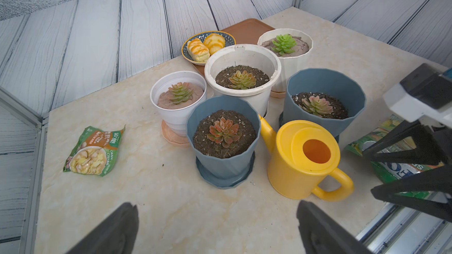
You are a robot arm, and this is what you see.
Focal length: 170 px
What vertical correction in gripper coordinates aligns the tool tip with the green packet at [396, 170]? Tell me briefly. It's 15.8 cm down.
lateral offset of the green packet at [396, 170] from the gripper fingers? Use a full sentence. The left/right displacement of the green packet at [396, 170] relative to the tool tip is 35.7 cm to the right.
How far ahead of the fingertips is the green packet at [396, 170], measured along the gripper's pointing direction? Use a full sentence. The fingertips would come level with the green packet at [396, 170] after a forward move of 18.4 cm.
